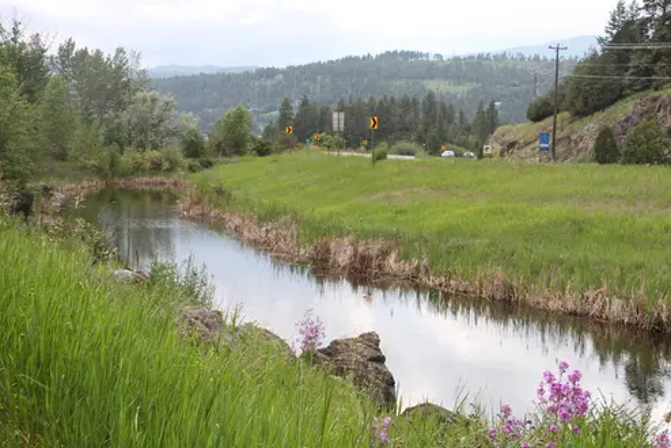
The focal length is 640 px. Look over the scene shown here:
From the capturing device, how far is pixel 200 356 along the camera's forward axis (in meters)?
3.64

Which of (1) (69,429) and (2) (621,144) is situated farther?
(2) (621,144)

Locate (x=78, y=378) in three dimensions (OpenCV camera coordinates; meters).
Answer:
(-1.23, 0.74, 3.02)

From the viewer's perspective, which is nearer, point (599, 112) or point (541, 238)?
point (541, 238)

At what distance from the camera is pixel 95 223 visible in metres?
27.8

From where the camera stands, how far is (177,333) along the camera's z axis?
14.1 feet

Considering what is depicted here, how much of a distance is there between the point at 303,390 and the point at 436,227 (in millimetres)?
20066

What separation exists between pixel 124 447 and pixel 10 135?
3846 cm

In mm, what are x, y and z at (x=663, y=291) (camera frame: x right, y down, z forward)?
(7375, 1517, 14760)

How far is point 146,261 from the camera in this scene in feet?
64.5

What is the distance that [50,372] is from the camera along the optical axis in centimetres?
301

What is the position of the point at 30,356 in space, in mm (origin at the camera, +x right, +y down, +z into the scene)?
(-1556, 675, 3217)

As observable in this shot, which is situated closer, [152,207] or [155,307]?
[155,307]

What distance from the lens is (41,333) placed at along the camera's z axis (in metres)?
3.36

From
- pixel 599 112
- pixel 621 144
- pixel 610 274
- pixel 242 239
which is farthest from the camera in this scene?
pixel 599 112

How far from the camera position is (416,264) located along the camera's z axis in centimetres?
1929

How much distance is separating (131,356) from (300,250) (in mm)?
19356

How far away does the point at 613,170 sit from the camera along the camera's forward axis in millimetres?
29577

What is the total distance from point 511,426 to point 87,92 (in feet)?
273

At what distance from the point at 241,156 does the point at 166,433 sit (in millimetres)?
73106

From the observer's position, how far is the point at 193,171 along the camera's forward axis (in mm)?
63647

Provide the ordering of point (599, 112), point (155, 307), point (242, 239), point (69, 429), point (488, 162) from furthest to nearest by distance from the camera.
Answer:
point (599, 112)
point (488, 162)
point (242, 239)
point (155, 307)
point (69, 429)

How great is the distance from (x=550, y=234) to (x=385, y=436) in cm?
1915
